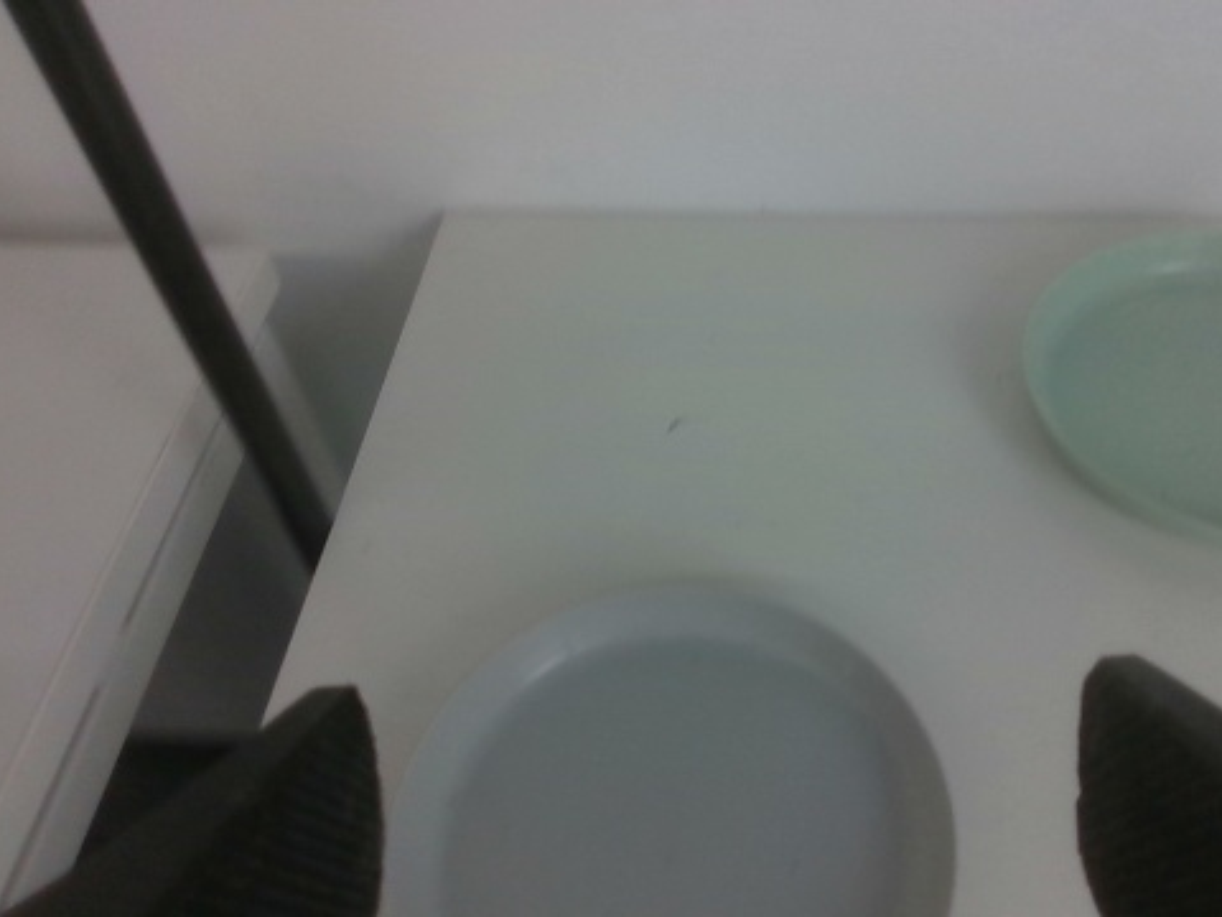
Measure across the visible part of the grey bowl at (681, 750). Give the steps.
Real span ≈ 18.4 cm
Edges: (418, 752), (930, 752)
Span in the image = 930 - 418 = 512 px
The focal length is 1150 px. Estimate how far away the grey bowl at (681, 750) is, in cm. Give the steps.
Distance = focal length · real span / span in the image = 1150 · 18.4 / 512 = 41.3 cm
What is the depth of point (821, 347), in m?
0.567
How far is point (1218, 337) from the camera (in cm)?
55.7
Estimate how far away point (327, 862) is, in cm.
10.3
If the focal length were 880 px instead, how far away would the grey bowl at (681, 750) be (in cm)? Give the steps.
Distance = focal length · real span / span in the image = 880 · 18.4 / 512 = 31.6 cm
